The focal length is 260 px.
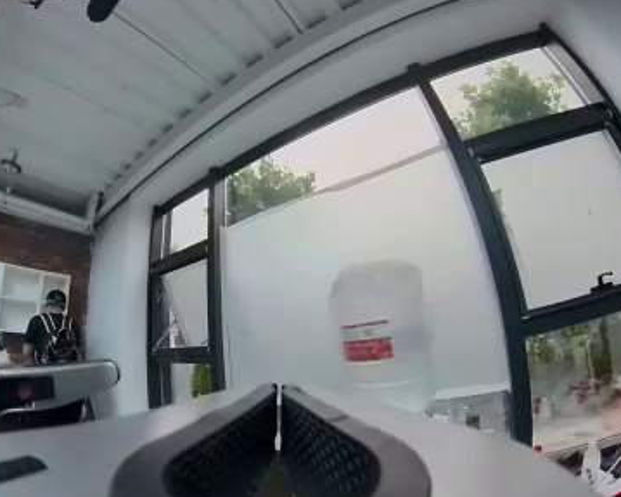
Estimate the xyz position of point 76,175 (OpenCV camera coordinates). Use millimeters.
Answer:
(-2340, -770, 2019)

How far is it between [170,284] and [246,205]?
42.04 inches

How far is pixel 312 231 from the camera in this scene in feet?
5.018

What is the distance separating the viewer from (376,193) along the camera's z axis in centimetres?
138.8

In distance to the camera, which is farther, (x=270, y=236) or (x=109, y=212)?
(x=109, y=212)

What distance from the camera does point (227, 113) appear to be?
161.9 cm

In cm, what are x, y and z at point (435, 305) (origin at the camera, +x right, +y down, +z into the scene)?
(56.9, 25.5, 112.5)

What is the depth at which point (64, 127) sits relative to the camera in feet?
4.859

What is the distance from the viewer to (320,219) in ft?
4.987

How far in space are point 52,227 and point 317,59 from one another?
3145 millimetres

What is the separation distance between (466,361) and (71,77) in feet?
9.131

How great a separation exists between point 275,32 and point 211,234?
141.7cm

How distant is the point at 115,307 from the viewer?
6.474 ft

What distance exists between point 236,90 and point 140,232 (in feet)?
5.283

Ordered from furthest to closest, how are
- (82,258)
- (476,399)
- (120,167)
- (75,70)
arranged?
(82,258) > (120,167) > (75,70) > (476,399)

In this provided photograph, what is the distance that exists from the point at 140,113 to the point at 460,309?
2.402 metres

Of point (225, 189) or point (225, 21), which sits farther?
point (225, 189)

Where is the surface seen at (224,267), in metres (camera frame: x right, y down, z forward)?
(-0.620, 0.135, 1.804)

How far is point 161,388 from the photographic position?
1919 mm

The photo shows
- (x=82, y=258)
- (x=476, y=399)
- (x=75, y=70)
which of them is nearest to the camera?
(x=476, y=399)

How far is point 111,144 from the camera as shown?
1821 millimetres

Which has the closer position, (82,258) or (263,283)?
(263,283)

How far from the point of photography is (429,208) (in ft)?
4.046
